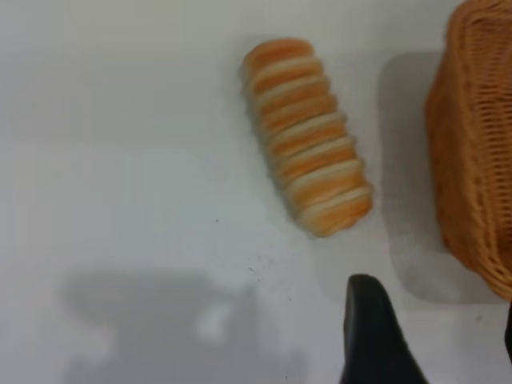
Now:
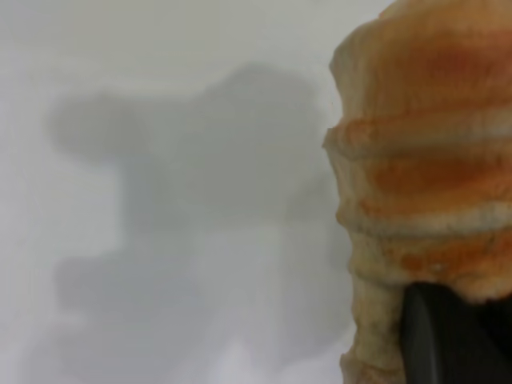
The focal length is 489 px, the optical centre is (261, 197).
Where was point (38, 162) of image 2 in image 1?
[163, 28]
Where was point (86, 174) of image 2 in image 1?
[188, 36]
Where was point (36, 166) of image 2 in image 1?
[162, 29]
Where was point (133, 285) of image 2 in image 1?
[212, 99]
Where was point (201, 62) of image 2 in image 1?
out of view
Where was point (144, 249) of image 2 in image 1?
[218, 80]
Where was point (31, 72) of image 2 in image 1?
out of view
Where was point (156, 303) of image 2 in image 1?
[225, 111]
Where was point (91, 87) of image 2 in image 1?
out of view
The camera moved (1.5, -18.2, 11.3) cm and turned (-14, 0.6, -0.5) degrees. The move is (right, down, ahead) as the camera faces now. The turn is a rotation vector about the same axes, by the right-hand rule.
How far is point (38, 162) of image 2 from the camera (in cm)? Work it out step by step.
Match in image 1: (163, 28)
Lens distortion: small
Without the rotation = (163, 28) rotated by (14, -0.6, 0.5) degrees = (147, -123)
Parallax in y = -123 − 162 = -285 px
Pixels from centre = -123 − 197 = -320 px
Depth = (focal length × move down − pixels from centre × move ahead) ÷ parallax = (489 × (-18.2) − (-320) × 11.3) ÷ (-285) = (-8899.8 − (-3616)) ÷ (-285) = -5283.8 ÷ (-285) = 18.5 cm
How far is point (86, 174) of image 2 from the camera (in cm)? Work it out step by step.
Match in image 1: (188, 36)
Lens distortion: small
Without the rotation = (188, 36) rotated by (14, -0.6, 0.5) degrees = (176, -112)
Parallax in y = -112 − 174 = -286 px
Pixels from centre = -112 − 197 = -309 px
Depth = (focal length × move down − pixels from centre × move ahead) ÷ parallax = (489 × (-18.2) − (-309) × 11.3) ÷ (-286) = (-8899.8 − (-3491.7)) ÷ (-286) = -5408.1 ÷ (-286) = 18.9 cm
